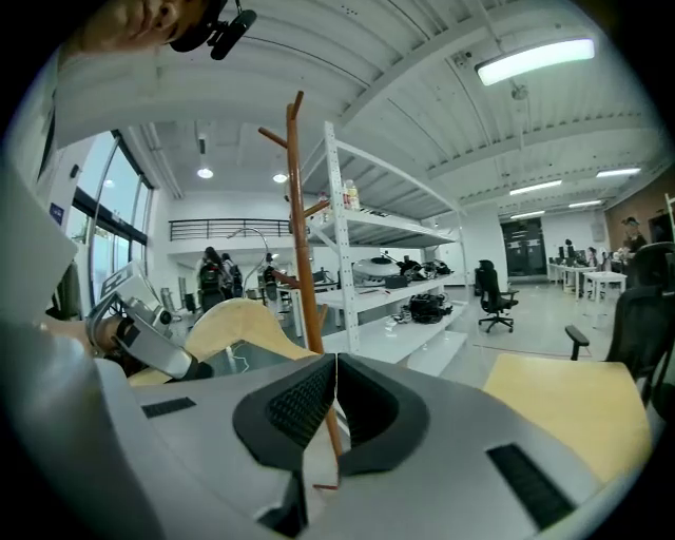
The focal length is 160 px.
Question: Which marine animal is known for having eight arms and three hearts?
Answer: The octopus

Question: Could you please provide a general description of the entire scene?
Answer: The photo shows a spacious, bright indoor workspace seen through a wide-angle lens, with a gripper in the foreground. A wooden stand with pegs rises in front of a white metal shelving unit that holds assorted equipment. Chairs, tables and several people can be seen in the background beneath a white ceiling with bright lights.

Question: How much distance separates the camera from the surface at <454, 311>?
Answer: 145.3 cm

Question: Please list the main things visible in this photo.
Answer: Gripper, wooden stand, white shelving, chairs, tables, people, ceiling lights

Question: How much more distant from the viewpoint is the surface at <416, 185> than the rack pole at <300, 227>?
Answer: 77.6 cm

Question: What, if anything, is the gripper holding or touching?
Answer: The gripper does not appear to be holding anything, although a brown wooden pole is visible just beyond its jaws.

